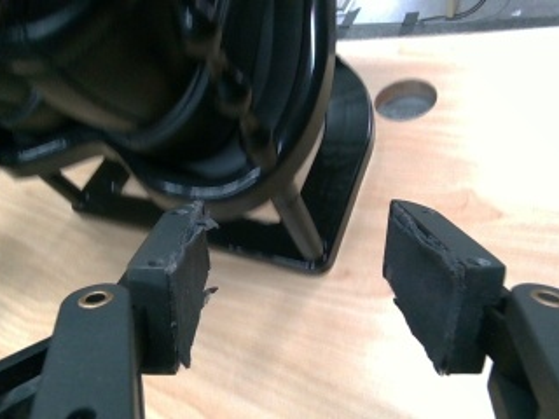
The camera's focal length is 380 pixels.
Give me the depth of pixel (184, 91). 0.170 meters
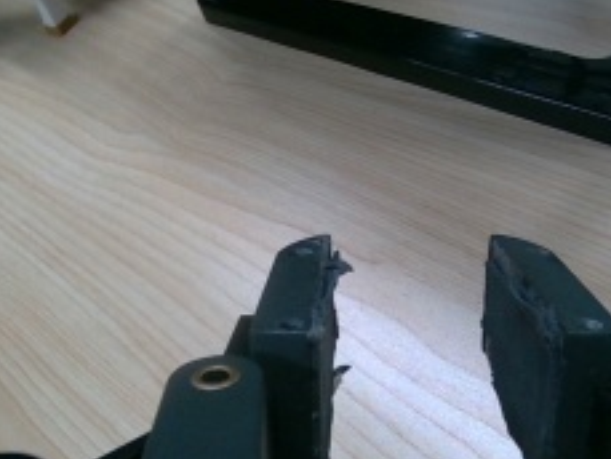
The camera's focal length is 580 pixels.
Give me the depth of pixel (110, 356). 0.227 meters
